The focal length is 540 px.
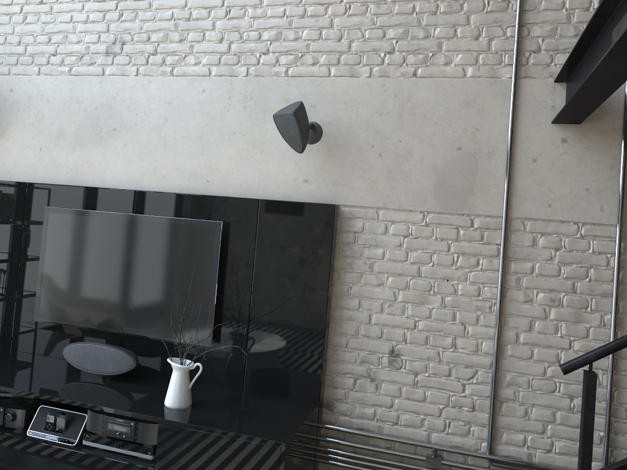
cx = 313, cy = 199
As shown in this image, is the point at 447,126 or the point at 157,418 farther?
the point at 447,126

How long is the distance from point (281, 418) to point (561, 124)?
2.20m

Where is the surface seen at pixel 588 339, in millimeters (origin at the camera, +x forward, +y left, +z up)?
(2883, -1464, -743)

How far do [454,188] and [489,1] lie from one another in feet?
3.61

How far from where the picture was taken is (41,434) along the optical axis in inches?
118

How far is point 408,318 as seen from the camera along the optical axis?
3.14 m

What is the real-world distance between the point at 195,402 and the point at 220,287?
685 millimetres

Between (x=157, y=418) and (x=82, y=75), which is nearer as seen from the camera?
(x=157, y=418)

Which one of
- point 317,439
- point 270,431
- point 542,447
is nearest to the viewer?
point 270,431

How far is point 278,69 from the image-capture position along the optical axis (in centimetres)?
345

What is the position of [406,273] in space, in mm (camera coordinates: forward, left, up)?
(3155, -540, -431)

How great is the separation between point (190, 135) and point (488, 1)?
2.01 m

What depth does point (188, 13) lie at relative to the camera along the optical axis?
11.9 ft

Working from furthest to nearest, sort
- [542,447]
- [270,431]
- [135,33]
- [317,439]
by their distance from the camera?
[135,33] → [317,439] → [542,447] → [270,431]

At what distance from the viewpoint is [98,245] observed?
3542 millimetres

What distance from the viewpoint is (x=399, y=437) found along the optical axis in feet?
10.1

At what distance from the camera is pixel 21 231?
12.5 feet

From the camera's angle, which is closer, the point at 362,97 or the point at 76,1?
the point at 362,97

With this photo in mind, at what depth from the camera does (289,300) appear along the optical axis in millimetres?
3241

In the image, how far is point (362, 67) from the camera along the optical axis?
3303 mm

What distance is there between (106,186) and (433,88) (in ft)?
7.44

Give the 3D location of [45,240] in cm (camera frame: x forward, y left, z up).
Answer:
(366, 181, -28)

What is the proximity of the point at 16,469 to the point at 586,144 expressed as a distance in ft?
11.7
